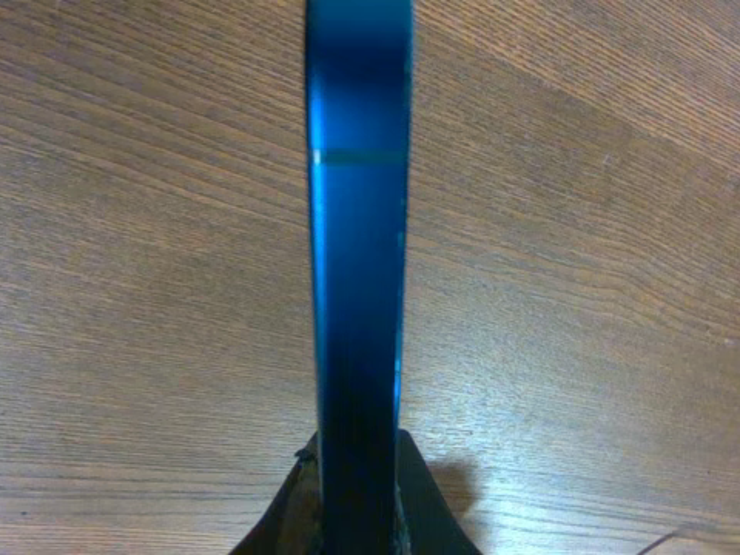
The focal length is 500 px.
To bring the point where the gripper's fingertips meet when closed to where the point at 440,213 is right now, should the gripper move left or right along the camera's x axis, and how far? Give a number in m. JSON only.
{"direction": "right", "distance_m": 0.035}

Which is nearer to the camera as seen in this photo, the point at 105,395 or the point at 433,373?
the point at 105,395

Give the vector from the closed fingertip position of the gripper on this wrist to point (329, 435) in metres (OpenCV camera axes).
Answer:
(-0.005, -0.015, -0.036)

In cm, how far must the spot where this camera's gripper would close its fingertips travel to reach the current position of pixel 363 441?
3.9

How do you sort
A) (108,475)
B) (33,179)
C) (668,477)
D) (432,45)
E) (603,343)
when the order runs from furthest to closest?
(668,477), (603,343), (108,475), (432,45), (33,179)

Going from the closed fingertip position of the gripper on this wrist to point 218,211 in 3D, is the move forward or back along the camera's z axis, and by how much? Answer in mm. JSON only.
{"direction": "forward", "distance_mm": 129}

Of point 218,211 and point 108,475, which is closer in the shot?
point 218,211

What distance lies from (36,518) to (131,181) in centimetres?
17.4

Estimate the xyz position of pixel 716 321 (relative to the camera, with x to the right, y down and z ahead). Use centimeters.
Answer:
(23.7, 3.0, 33.7)

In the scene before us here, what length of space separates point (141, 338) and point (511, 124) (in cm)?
20.6

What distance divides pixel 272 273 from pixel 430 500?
185 mm

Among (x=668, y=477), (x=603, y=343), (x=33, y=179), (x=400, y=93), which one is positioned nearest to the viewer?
(x=400, y=93)

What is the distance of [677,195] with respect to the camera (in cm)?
29.3

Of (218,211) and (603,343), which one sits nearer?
(218,211)

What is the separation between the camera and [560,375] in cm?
31.1

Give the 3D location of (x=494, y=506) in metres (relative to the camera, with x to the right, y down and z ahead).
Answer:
(0.083, 0.153, 0.331)

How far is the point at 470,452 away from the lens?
1.018 ft

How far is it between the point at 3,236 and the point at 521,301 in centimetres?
25.1

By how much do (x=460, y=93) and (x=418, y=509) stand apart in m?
0.21

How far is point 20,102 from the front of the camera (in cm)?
19.1

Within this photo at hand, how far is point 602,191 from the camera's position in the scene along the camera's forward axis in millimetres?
278

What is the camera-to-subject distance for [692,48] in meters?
0.27

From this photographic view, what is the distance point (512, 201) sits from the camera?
0.26 meters

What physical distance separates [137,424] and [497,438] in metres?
0.21

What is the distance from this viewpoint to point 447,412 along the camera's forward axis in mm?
295

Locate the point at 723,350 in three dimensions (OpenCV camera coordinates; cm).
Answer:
(25.1, 5.2, 34.8)

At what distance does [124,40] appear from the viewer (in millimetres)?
194
